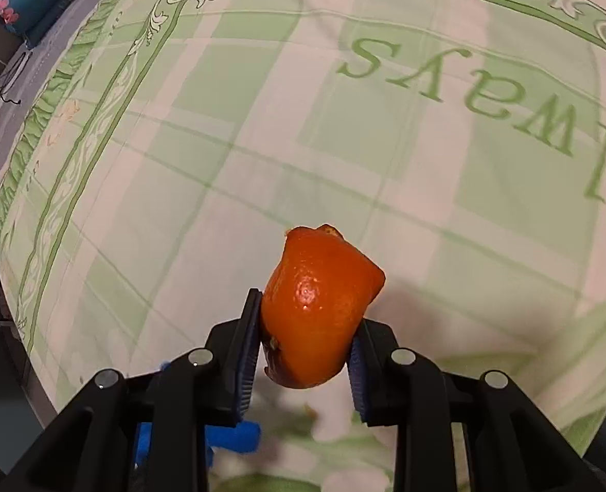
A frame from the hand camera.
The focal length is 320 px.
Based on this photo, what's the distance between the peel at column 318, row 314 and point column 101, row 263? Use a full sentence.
Measured point to point, the peel at column 318, row 314 and point column 101, row 263 are 0.331 m apart.
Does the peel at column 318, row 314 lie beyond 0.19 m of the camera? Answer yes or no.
No
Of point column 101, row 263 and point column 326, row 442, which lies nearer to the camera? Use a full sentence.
Between point column 101, row 263 and point column 326, row 442, the one more in the foreground is point column 326, row 442.
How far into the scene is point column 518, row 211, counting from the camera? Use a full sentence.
Along the camera's viewing axis, point column 518, row 211 is 0.188 m out.
